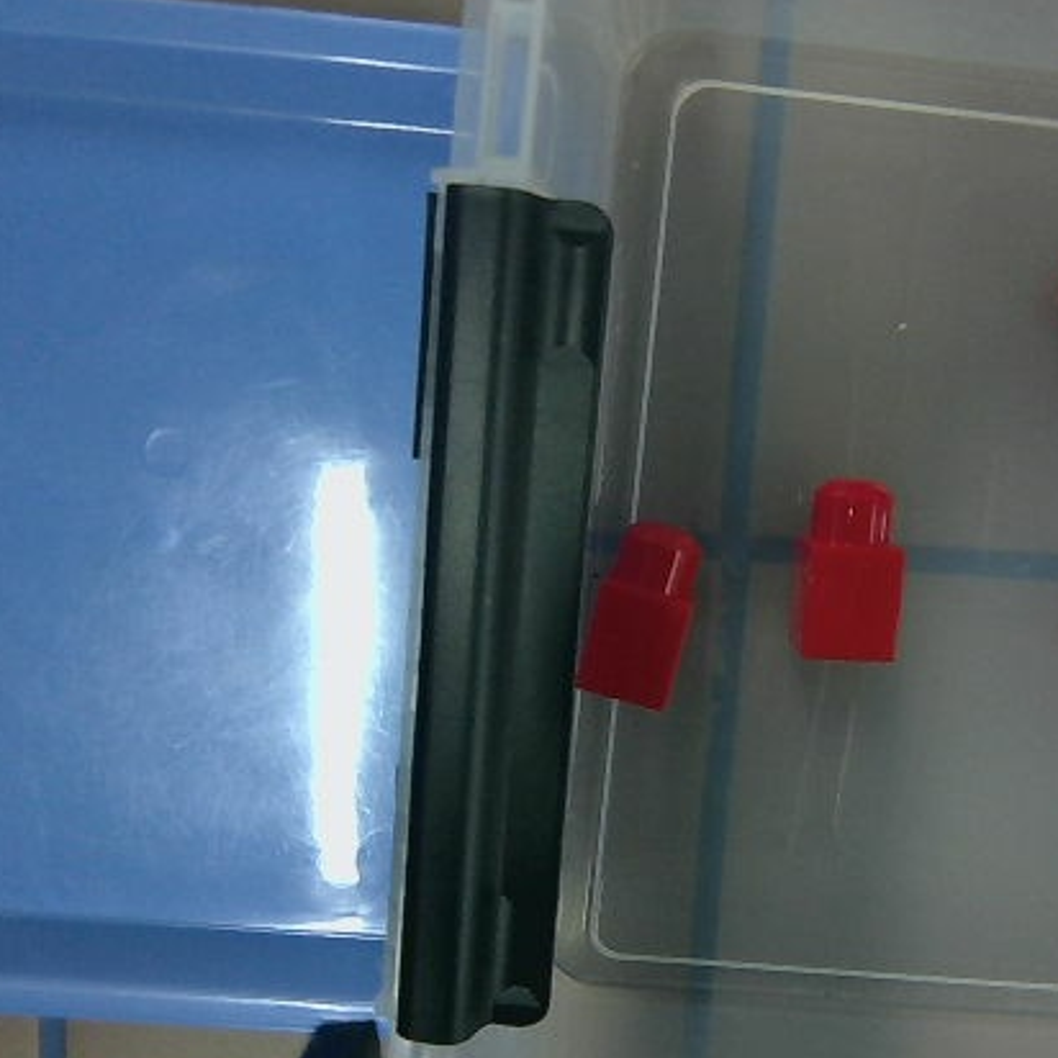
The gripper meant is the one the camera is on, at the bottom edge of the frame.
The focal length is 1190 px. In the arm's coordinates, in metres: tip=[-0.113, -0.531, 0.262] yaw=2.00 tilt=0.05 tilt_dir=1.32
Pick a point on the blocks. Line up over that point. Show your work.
Blocks: pixel (851, 573)
Going straight down, the gripper lands at: (661, 691)
Offset right in the image ≈ 0.061 m
Offset up in the image ≈ 0.037 m
Image right, in the arm's axes = (cos(yaw), sin(yaw)) = (cos(2.00), sin(2.00)) = (-0.416, 0.909)
Image up, in the arm's axes = (-sin(yaw), cos(yaw)) = (-0.909, -0.416)
Move = offset right × image right + offset up × image up = 0.061 × (-0.416, 0.909) + 0.037 × (-0.909, -0.416) = (-0.059, 0.040) m
New position = tip + move = (-0.113, -0.531) + (-0.059, 0.040) = (-0.172, -0.491) m
Distance to move = √((-0.059)² + 0.040²) = 0.071 m
Lined up before the move (within 0.02 m)? 0.071 ≥ 0.02, so no
